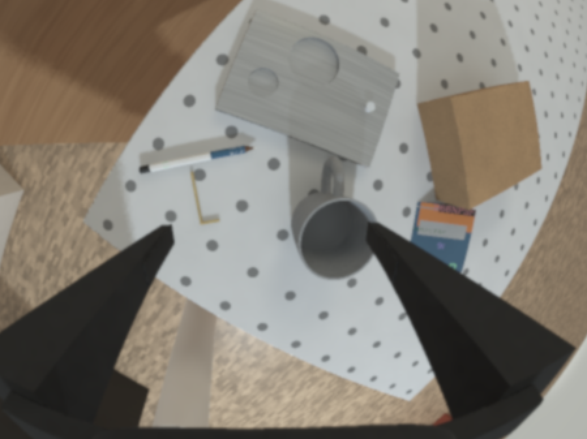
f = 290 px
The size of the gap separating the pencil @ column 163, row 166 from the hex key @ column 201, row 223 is 0.8 cm.
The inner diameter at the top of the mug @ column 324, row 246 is 7.0 cm.
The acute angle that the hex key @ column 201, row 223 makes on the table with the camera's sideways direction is 82 degrees.
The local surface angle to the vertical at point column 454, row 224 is 66 degrees.
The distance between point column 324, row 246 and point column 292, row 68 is 18.4 cm.
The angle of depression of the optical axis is 72 degrees.
